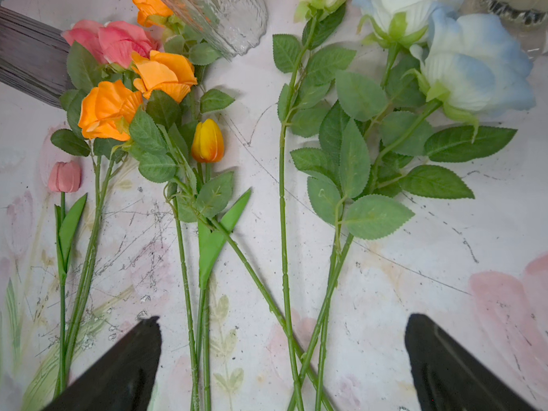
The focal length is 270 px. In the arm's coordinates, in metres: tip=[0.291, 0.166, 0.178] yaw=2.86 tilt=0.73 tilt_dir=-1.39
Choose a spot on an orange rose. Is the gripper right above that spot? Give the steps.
Orange rose: at (112, 102)
Going straight down, the gripper lands at: (348, 269)
Error right in the picture ≈ -0.226 m
Error up in the picture ≈ 0.154 m
Picture right, in the arm's axes = (cos(yaw), sin(yaw)) = (cos(2.86), sin(2.86)) = (-0.961, 0.278)
Picture up, in the arm's axes = (-sin(yaw), cos(yaw)) = (-0.278, -0.961)
Move = error right × picture right + error up × picture up = -0.226 × (-0.961, 0.278) + 0.154 × (-0.278, -0.961) = (0.174, -0.211) m
New position = tip + move = (0.291, 0.166) + (0.174, -0.211) = (0.465, -0.045) m
Length of the move = √(0.174² + (-0.211)²) = 0.273 m
Lined up (within 0.02 m)? 0.273 ≥ 0.02, so no
